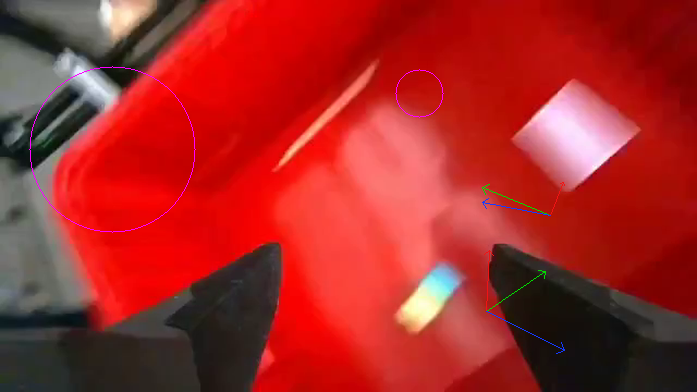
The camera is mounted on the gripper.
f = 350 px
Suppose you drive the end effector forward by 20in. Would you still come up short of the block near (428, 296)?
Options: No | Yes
No
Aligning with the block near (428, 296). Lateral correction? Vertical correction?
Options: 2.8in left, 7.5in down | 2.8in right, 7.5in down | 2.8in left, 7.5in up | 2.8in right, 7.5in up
2.8in right, 7.5in down
